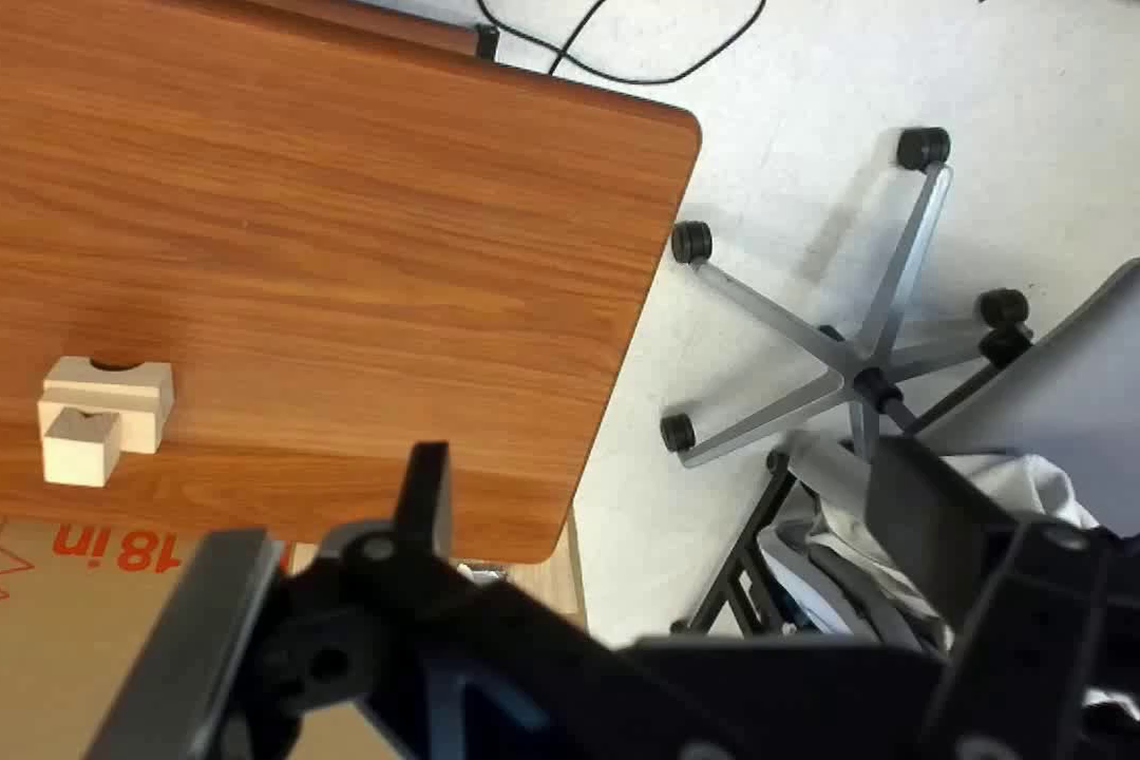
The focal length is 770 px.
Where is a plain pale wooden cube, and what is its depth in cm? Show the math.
Location: (80, 444)
Edges: (78, 484), (84, 413)
Size in pixels = √((84 - 78)² + (484 - 413)²) = 71 px
True size ≈ 3.8 cm
Distance = focal length · true size / size in pixels = 770 · 3.8 / 71 = 41.2 cm
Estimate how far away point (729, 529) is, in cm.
167.7
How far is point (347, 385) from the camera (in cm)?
48.9
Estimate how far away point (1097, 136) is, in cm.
131.9
